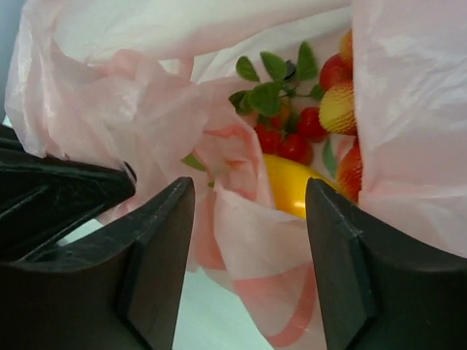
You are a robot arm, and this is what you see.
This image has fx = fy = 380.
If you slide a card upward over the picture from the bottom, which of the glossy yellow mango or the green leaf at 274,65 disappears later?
the green leaf
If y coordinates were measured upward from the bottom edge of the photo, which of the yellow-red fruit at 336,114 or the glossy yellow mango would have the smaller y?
the glossy yellow mango
